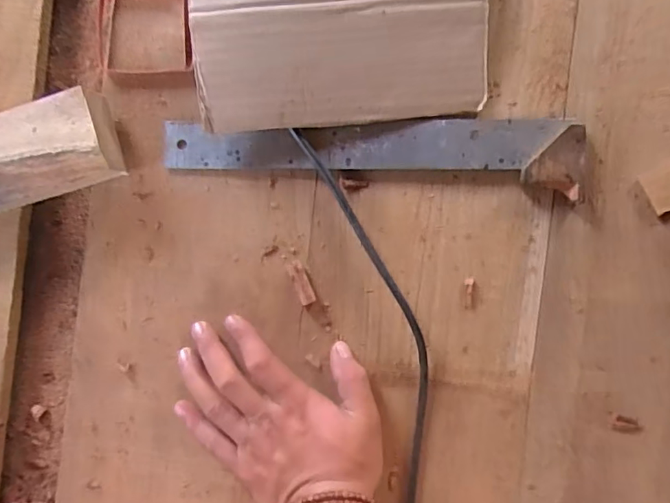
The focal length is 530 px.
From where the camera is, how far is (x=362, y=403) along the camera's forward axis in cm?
37.0

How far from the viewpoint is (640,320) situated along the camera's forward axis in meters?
0.391

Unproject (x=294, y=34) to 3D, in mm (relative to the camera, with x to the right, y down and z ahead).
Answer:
(-29, -151, 363)

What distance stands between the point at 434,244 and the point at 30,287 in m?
0.318

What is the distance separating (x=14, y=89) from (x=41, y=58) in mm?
32

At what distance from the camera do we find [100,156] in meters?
0.355

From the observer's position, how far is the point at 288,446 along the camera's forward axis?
0.366m

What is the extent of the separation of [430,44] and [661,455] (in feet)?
1.086

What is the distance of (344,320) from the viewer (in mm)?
398

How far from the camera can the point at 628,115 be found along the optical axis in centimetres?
38.9

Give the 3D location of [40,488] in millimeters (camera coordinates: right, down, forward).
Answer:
(-238, 191, 414)

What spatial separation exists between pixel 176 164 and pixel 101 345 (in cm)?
15.2

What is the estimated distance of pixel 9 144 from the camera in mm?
352

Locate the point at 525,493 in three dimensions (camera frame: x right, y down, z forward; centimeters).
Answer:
(13.7, 17.5, 39.7)

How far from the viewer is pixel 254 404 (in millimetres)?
372

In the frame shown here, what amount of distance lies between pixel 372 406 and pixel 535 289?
14.5 centimetres

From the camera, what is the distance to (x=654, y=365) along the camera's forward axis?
0.392 metres

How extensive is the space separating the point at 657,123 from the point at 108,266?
417mm
